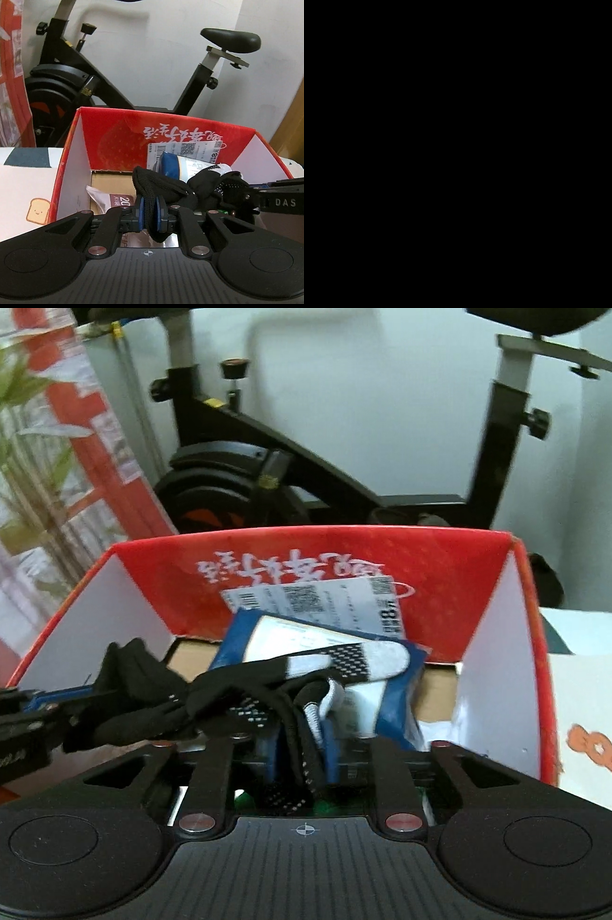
- Distance from camera: which is greater, the blue packet near (271, 638) or the sock near (234, 684)?
- The more distant is the blue packet.
- By what amount is the spot at pixel (295, 606) deeper than the spot at pixel (67, 794), in mm?
- Close to 188 millimetres.
- For my depth test, please say which of the red box near (318, 553) and the spot at pixel (298, 757) is the farther object.
- The red box near (318, 553) sits farther back.
- Does the camera see the spot at pixel (341, 479) at a greater distance than the spot at pixel (150, 754)? (Y/N)
- Y
- Camera-to-spot at pixel (456, 789) range, in mm?
- Looks like 67 millimetres.
- Depth of the spot at pixel (264, 484) from the viewer, in mm?
- Roughly 634 millimetres from the viewpoint.
- How far from the sock near (234, 684) is the red box near (318, 553), in mm?
- Around 94 millimetres.
